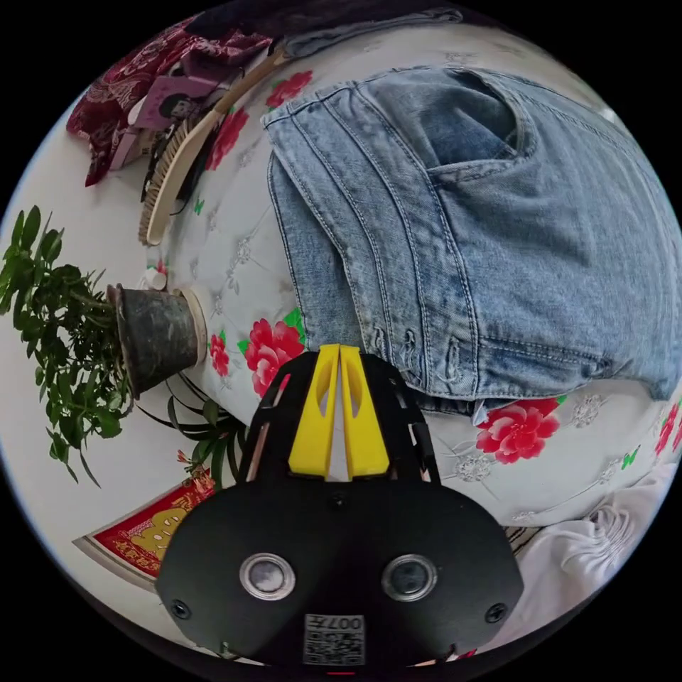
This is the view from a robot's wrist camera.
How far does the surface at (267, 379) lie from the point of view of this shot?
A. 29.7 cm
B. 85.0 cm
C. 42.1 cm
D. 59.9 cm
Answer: A.
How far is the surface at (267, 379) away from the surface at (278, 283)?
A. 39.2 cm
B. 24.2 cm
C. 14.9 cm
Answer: C.
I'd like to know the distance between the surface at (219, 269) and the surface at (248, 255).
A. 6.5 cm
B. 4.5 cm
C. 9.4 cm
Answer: C.
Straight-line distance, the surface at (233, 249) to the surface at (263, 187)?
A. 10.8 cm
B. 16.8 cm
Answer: A.
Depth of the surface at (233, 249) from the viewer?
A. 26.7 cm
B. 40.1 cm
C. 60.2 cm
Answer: A.
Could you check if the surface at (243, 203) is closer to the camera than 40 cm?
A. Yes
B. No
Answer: A.
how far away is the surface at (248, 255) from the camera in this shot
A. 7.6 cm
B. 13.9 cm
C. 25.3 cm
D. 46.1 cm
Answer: C.
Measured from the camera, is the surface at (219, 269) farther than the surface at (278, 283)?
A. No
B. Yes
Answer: B.
